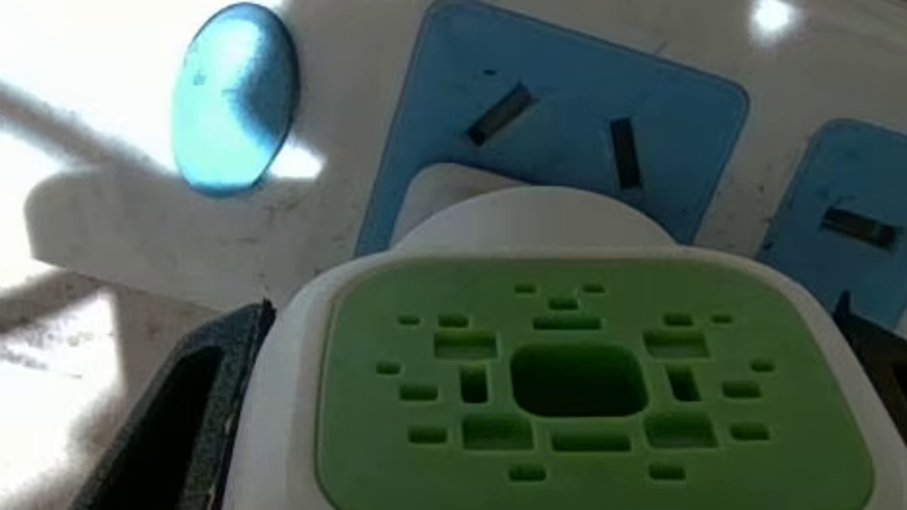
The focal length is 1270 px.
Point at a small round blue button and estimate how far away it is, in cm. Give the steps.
Location: (229, 72)
Edges: (210, 195), (257, 6)
Size in the image = √((257 − 210)² + (195 − 6)²) = 195 px
Physical size ≈ 2.1 cm
Depth = focal length × physical size ÷ size in the image = 1270 × 2.1 ÷ 195 = 13.7 cm
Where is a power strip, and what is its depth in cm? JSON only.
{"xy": [904, 148], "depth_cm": 12.7}
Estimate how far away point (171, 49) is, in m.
0.134
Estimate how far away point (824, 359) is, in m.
0.087
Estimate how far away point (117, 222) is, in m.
0.146
